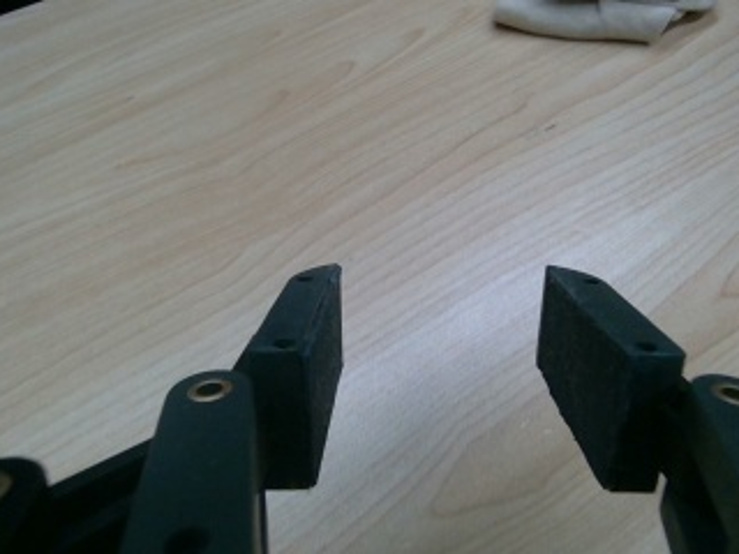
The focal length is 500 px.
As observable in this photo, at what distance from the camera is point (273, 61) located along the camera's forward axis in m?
0.300

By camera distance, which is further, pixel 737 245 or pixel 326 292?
pixel 737 245

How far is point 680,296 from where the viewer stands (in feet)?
0.574

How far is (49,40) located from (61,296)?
0.234m

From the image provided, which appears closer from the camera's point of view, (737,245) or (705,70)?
(737,245)

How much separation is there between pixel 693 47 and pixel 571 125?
9.2cm

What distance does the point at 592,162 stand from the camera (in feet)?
0.714

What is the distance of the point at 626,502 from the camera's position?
14.1cm

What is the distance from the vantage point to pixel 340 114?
0.262 m

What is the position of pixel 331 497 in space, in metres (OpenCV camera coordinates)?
(-0.012, 0.068, 0.155)

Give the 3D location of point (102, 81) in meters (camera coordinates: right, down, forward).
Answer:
(-0.163, -0.120, 0.312)

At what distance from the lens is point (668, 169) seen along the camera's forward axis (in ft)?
0.685

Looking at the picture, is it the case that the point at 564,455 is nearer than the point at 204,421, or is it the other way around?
the point at 204,421

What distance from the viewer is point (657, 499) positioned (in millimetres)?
140

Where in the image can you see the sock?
(601, 17)

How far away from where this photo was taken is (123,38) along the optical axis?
340 millimetres

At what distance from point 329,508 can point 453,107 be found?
19.4 cm

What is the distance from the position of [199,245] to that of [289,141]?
0.237 ft
